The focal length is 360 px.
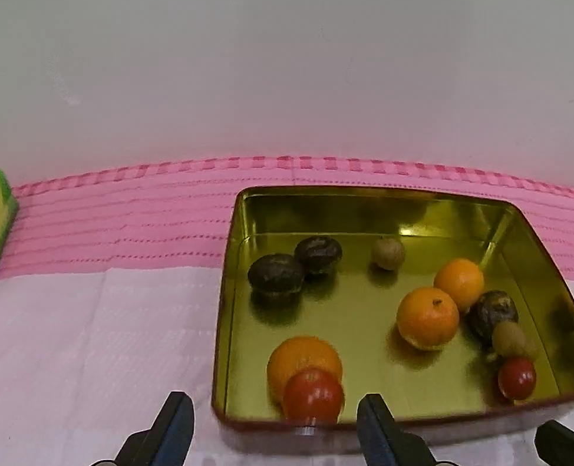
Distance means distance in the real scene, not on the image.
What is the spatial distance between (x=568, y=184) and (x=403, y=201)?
0.31m

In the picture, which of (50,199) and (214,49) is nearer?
(214,49)

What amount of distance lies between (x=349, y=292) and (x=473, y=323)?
94 millimetres

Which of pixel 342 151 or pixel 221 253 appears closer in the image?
pixel 221 253

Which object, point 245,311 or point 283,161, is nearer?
point 245,311

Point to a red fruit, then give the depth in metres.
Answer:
[313, 396], 0.145 metres

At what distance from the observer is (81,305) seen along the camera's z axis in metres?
0.24

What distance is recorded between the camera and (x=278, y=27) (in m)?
0.30

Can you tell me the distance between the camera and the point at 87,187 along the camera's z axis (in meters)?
0.36

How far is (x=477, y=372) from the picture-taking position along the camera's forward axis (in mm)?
207

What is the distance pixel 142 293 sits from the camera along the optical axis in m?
0.25

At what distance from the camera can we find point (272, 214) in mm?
281

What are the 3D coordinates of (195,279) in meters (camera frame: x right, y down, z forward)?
(-0.068, 0.033, 0.261)

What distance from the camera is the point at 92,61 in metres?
0.30

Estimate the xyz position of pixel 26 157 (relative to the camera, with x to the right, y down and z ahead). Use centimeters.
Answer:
(-31.4, -11.1, 35.9)

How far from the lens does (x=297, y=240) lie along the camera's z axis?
293mm

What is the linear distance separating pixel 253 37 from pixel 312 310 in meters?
0.25

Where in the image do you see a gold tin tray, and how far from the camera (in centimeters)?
(561, 290), 20.3 centimeters
